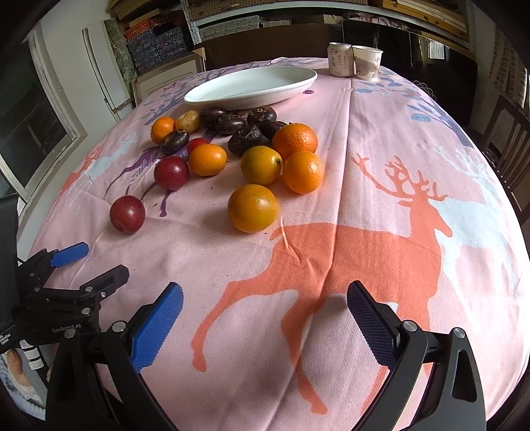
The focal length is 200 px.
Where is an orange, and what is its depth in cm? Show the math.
Position in the image: (302, 168)
Opposite edges: (283, 172), (323, 172)
Size in pixels = 323 - 283 = 40 px
Actual size ≈ 3.3 cm
Depth = focal length · actual size / size in pixels = 200 · 3.3 / 40 = 16.5 cm
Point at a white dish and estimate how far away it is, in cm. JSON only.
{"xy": [256, 87], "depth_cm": 35.5}
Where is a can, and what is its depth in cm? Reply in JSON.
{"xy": [343, 60], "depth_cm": 32.9}
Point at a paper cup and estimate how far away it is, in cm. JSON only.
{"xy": [367, 74], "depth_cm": 32.6}
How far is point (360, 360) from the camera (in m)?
0.09
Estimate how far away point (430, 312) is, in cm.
9.5
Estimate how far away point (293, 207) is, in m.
0.17
